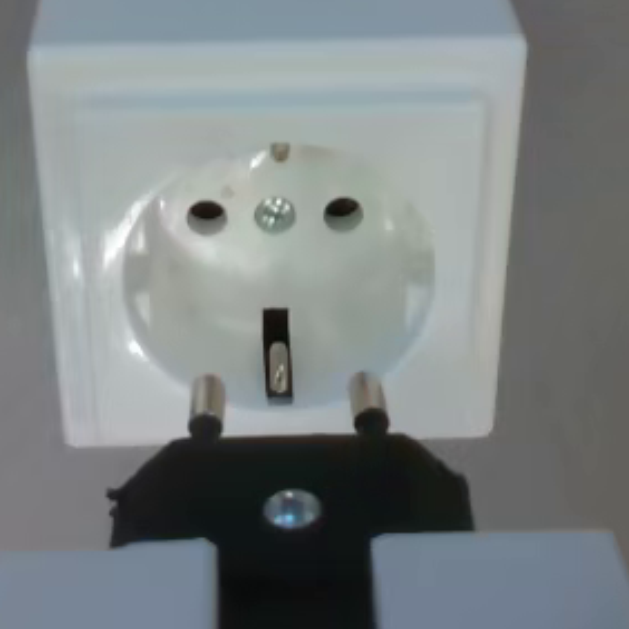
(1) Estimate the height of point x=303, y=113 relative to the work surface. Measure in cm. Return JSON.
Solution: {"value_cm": 5.4}
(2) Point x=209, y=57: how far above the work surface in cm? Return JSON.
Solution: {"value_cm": 5.2}
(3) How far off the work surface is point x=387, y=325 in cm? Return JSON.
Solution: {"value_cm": 4.7}
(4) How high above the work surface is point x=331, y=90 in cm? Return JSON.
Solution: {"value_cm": 5.4}
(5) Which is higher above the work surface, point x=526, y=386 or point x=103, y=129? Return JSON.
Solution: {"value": "point x=103, y=129"}
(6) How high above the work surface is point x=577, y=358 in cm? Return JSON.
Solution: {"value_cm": 0.0}
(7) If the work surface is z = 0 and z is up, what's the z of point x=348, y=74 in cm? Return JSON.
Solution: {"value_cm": 5.3}
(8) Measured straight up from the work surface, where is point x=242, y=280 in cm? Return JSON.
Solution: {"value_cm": 3.5}
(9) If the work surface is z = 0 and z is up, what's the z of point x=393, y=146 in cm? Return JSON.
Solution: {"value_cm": 5.4}
